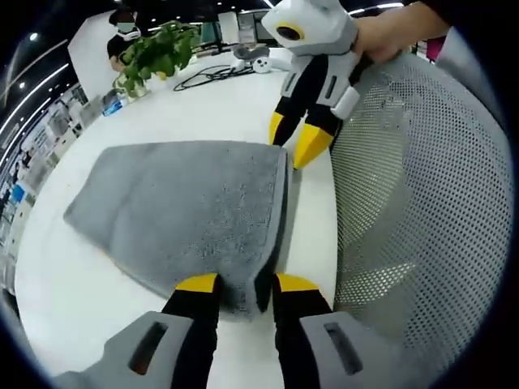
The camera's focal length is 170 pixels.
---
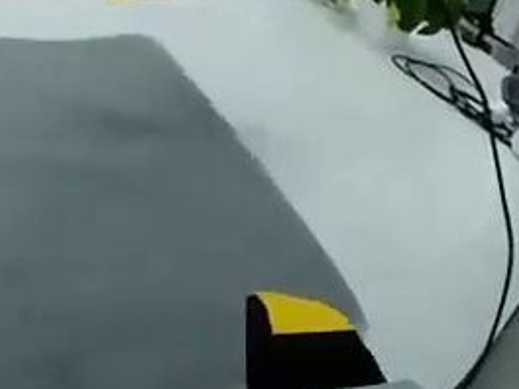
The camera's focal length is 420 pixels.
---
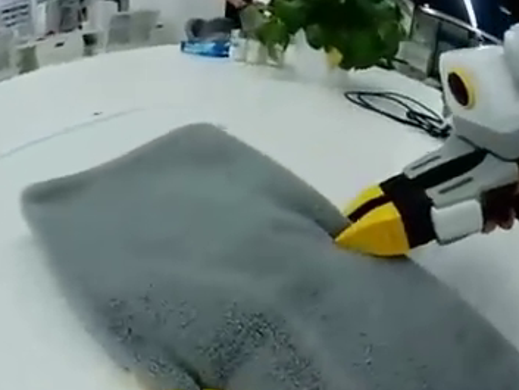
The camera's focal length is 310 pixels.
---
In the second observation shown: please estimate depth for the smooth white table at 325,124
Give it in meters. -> Estimated at 0.436 m.
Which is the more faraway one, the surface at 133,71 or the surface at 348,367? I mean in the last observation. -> That's the surface at 133,71.
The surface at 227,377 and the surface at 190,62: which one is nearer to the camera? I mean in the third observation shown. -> The surface at 227,377 is in front.
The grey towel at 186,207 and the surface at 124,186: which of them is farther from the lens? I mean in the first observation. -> The surface at 124,186 is further away.
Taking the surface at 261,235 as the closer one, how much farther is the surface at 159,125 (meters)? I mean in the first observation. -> Roughly 0.175 m farther from the camera.
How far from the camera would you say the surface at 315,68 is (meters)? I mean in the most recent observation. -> The surface at 315,68 sits about 0.724 m away.
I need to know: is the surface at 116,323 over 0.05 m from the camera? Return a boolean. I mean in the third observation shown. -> true
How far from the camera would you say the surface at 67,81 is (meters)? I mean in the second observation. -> Somewhere near 0.315 m.
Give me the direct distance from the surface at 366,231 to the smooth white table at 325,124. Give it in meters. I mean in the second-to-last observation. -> Looks like 0.150 m.
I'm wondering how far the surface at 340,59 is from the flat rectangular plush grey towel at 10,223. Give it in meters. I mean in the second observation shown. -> Looks like 0.559 m.
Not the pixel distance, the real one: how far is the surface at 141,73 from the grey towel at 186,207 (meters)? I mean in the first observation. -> It comes to 0.625 m.
